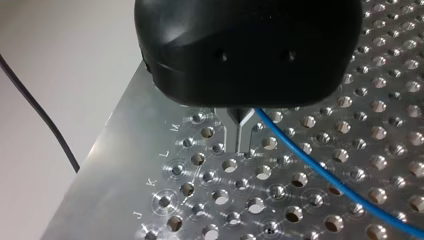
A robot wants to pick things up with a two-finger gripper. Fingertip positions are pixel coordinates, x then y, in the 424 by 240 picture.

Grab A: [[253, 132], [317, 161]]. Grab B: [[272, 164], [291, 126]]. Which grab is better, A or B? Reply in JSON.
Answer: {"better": "B", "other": "slips"}

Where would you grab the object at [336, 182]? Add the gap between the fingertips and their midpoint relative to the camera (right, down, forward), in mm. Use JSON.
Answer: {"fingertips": [[266, 173], [300, 122]], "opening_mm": 40, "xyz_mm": [40, 10, 175]}

